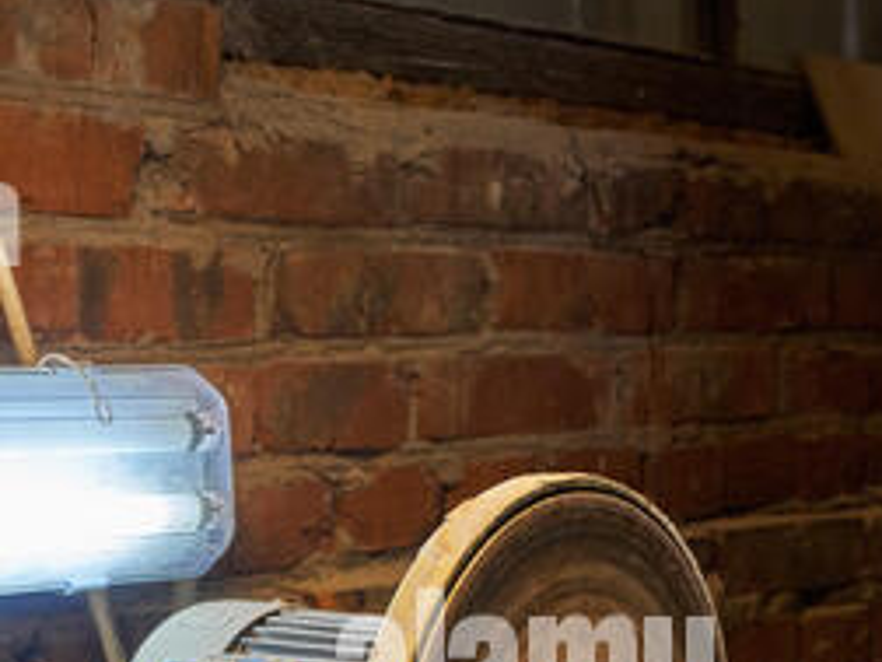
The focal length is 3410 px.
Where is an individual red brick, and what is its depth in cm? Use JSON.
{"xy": [379, 292], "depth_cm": 315.2}
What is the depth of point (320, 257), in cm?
307.7
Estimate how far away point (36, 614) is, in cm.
285.0
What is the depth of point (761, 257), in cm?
368.8
